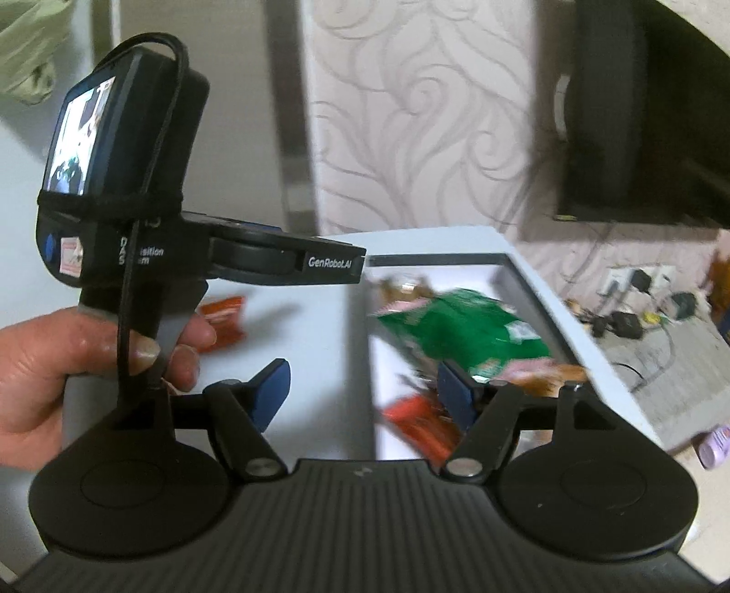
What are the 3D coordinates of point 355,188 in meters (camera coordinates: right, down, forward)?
(-0.015, -0.183, 0.617)

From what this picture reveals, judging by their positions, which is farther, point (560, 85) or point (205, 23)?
point (560, 85)

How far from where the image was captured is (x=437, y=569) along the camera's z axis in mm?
33

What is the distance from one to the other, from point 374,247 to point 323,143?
225mm

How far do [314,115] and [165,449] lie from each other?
0.582m

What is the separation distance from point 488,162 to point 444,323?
1.491 feet

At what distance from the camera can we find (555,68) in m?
0.480

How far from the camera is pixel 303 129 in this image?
1.616 ft

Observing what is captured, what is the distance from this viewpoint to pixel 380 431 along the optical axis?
238mm

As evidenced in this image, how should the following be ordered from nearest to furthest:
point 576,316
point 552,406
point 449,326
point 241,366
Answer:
point 552,406 < point 449,326 < point 241,366 < point 576,316

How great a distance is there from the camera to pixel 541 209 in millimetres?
650

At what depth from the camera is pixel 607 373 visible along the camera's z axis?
0.270m

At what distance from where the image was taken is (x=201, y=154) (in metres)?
0.507

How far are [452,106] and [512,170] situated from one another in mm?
177

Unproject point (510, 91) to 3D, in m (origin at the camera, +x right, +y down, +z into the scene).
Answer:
(0.272, -0.361, 0.515)

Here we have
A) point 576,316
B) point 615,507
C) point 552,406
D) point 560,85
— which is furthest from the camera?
point 576,316

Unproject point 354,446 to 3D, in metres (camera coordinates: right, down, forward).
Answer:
(-0.007, 0.120, 0.238)

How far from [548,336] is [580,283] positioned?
0.622 meters

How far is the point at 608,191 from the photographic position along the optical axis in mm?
547

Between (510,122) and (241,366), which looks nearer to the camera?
(241,366)

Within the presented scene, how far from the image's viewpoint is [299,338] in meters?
0.342

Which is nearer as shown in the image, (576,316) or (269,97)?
(269,97)

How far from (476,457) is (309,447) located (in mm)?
209
